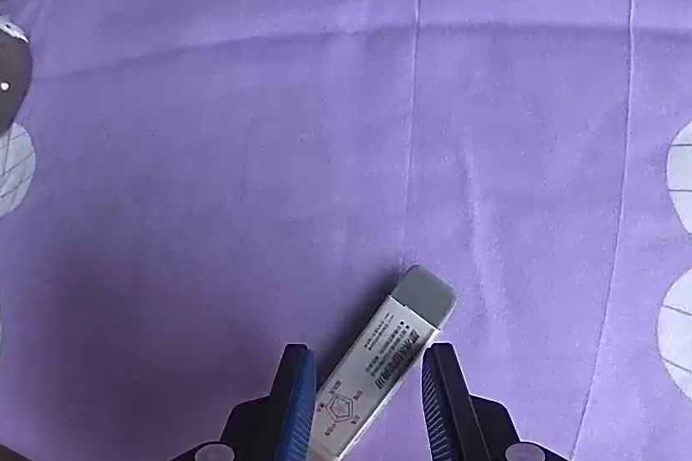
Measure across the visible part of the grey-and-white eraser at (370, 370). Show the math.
Physical size ≈ 1.6 cm
Edges: (345, 352), (395, 389)
Size in pixels = √((395 - 345)² + (389 - 352)²) = 62 px
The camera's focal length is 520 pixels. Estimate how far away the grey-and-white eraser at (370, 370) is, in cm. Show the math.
Depth = focal length · physical size / size in pixels = 520 · 1.6 / 62 = 13.4 cm
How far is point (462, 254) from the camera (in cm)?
13.9
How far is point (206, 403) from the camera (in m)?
0.150
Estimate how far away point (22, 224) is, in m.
0.187
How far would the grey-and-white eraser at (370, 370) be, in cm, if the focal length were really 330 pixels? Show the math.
Depth = focal length · physical size / size in pixels = 330 · 1.6 / 62 = 8.5 cm
